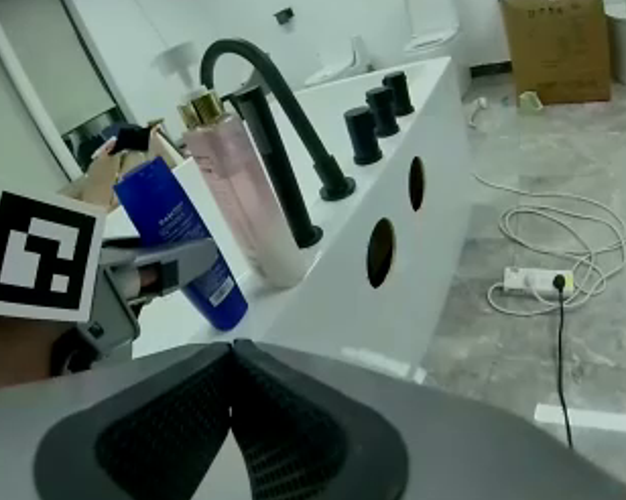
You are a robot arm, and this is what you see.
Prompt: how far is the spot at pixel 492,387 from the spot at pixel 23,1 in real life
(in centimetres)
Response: Looks like 390.4 cm.

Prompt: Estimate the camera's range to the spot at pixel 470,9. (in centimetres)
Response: About 186.0 cm.

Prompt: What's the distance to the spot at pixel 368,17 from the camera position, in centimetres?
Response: The spot at pixel 368,17 sits about 221.7 cm away.

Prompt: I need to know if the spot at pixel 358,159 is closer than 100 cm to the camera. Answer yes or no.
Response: Yes.

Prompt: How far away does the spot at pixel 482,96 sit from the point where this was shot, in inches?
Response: Approximately 74.5 in.

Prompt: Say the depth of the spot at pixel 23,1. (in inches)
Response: Around 53.9 in.

